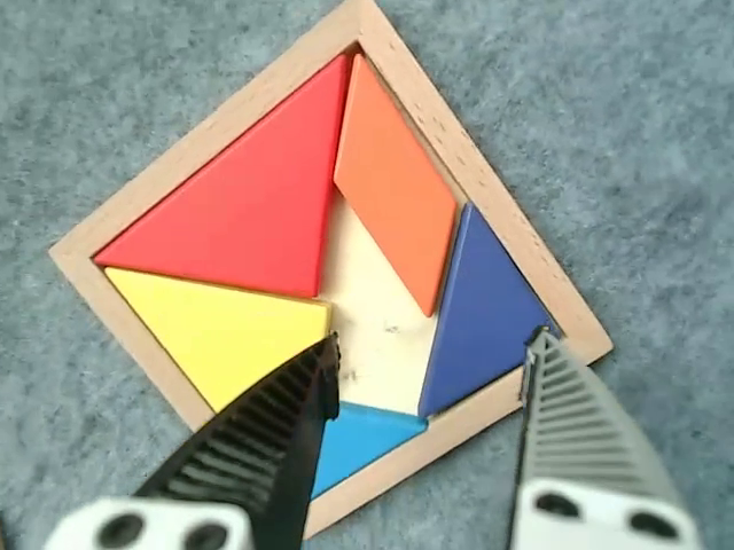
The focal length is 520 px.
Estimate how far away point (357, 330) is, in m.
0.159
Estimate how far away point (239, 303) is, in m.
0.153
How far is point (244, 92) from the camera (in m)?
0.143
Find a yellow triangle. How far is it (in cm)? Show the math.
Location: (218, 334)
Endpoints: (201, 395), (219, 287)
Apparent size = √((219 - 201)² + (395 - 287)²) = 109 px
True size ≈ 3.5 cm
Depth = focal length · true size / apparent size = 520 · 3.5 / 109 = 16.7 cm
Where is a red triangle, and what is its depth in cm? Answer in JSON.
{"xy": [240, 206], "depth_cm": 14.7}
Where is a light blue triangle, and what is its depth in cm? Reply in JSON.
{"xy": [367, 435], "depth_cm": 15.8}
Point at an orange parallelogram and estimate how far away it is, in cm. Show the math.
Location: (396, 189)
Endpoints: (353, 210), (431, 161)
Apparent size = √((431 - 353)² + (210 - 161)²) = 92 px
True size ≈ 2.5 cm
Depth = focal length · true size / apparent size = 520 · 2.5 / 92 = 14.1 cm
